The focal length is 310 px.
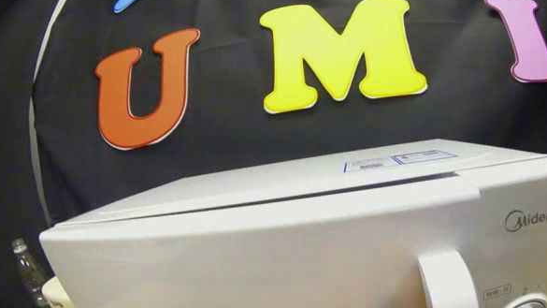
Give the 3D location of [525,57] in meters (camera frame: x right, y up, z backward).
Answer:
(0.535, 0.281, -0.470)

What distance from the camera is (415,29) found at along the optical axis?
1.830 feet

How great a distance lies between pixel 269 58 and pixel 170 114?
0.824 ft

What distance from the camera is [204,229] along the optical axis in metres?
0.144

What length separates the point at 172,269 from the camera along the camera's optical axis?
0.150 metres

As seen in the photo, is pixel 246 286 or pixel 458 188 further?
pixel 246 286

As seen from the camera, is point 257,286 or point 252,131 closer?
point 257,286

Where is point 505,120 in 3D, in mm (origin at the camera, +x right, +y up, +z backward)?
(478, 98, -489)

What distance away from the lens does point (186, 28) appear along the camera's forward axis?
25.52 inches

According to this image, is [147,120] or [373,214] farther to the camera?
[147,120]

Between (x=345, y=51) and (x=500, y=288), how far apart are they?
58.5cm

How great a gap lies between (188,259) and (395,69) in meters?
0.574

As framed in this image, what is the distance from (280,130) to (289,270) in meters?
0.489

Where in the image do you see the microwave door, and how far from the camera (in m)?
(246, 293), 0.140 m

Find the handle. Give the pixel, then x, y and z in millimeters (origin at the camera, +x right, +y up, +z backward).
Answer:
(449, 302), at (68, -71, -93)

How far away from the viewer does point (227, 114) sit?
0.624m

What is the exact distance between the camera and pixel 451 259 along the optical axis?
0.109 meters

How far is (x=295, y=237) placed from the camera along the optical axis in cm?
13.1

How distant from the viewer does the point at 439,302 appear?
9.5cm
